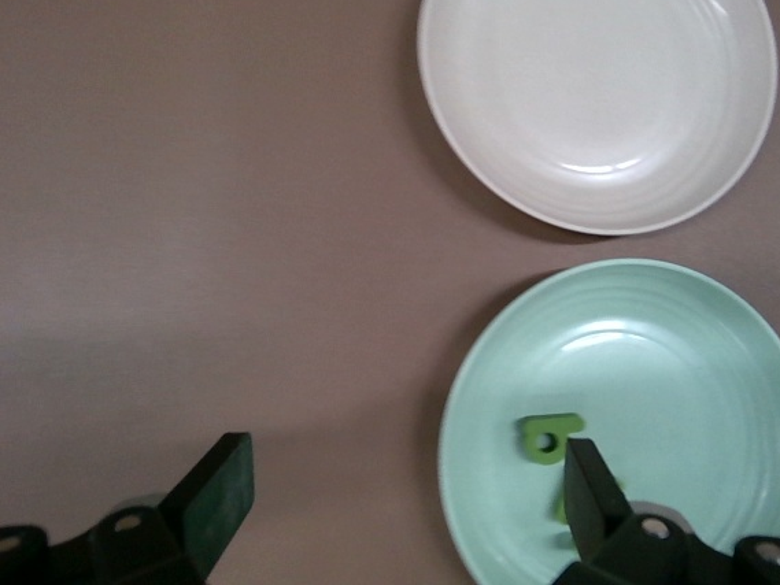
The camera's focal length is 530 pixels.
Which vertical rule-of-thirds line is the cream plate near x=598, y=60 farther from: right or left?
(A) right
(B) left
B
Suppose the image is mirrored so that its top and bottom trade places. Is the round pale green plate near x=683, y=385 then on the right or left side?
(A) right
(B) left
A
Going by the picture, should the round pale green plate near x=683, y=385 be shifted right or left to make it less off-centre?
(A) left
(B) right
A
